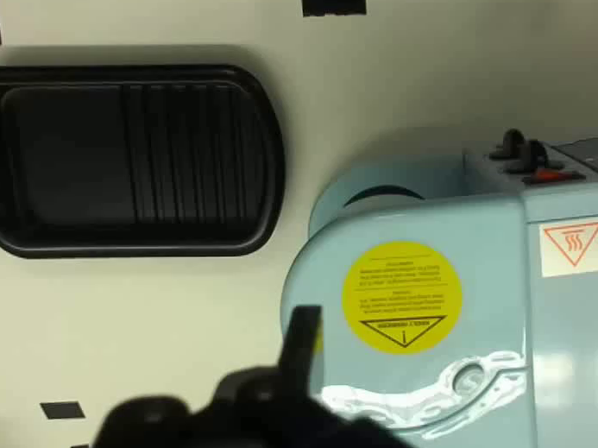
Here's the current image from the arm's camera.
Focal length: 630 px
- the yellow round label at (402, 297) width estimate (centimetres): 6.5
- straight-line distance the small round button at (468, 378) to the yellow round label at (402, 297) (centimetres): 6.1
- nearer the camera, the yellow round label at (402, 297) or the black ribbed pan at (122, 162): yellow round label
